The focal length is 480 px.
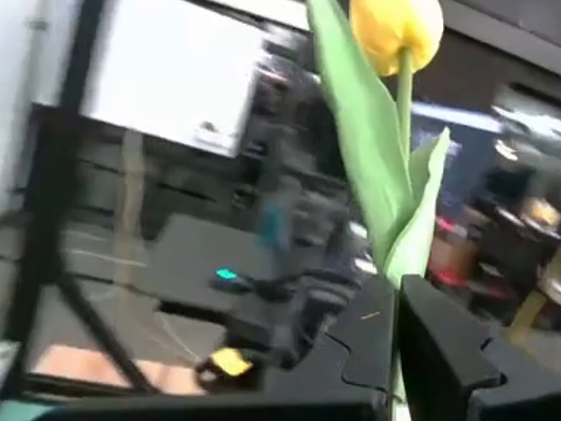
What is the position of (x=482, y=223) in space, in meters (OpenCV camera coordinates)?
(1.062, 0.066, 2.387)

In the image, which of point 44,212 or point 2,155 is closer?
point 44,212

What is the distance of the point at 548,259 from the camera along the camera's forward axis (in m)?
2.403

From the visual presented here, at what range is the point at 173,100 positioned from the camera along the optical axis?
323.8cm

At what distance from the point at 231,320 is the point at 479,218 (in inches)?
89.34

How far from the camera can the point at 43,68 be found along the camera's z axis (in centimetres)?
320.3

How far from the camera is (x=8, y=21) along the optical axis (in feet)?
10.399

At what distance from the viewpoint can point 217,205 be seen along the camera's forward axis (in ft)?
11.621

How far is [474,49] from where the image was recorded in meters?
3.457

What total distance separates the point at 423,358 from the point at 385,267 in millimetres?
31

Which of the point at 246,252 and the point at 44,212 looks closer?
the point at 44,212

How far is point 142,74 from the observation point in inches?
125.49

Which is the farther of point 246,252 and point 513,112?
point 513,112

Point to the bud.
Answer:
(395, 13)

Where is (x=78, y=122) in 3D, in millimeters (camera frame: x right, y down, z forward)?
(-247, -109, 642)

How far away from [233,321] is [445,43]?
3564 millimetres

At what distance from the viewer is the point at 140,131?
10.843 feet

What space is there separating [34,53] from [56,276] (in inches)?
115.98
